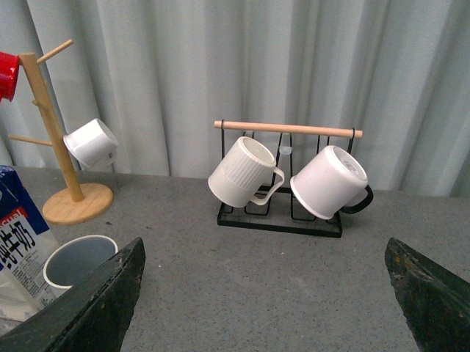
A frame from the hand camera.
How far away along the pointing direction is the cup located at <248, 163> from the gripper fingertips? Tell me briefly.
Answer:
Close to 329 mm.
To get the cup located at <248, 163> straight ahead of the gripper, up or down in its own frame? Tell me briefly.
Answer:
The gripper should go down.
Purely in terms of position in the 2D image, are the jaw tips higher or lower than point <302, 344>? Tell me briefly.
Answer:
The jaw tips are higher in the 2D image.
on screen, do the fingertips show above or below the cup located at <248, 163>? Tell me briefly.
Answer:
The fingertips appear below the cup located at <248, 163> in the 2D image.
